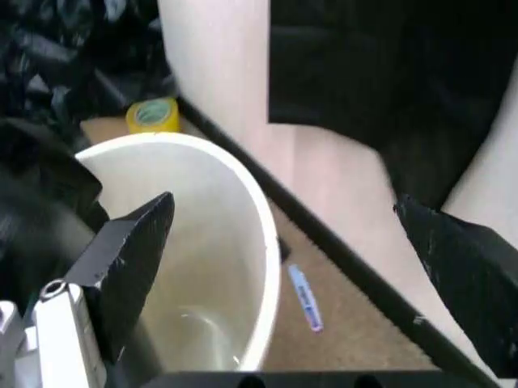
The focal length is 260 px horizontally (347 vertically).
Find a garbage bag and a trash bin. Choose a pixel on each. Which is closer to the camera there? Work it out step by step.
Garbage bag: pixel (407, 77), depth ≈ 26.3 cm
Trash bin: pixel (207, 319), depth ≈ 43.0 cm
Depths: 26.3 < 43.0
Answer: garbage bag
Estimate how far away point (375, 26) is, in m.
0.273
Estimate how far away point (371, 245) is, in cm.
44.0
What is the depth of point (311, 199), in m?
0.515
